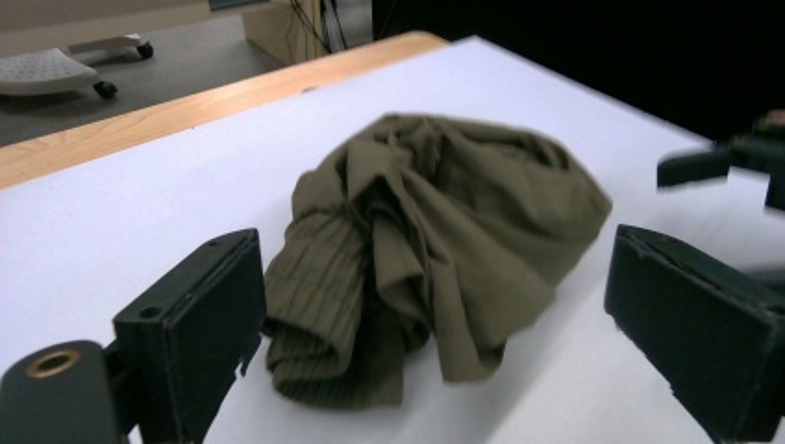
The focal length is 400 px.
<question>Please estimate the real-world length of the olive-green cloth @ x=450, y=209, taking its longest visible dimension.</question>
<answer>approximately 17.7 cm</answer>
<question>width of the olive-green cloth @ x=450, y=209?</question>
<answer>approximately 11.7 cm</answer>
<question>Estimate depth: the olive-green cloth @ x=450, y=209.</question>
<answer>approximately 17.0 cm</answer>
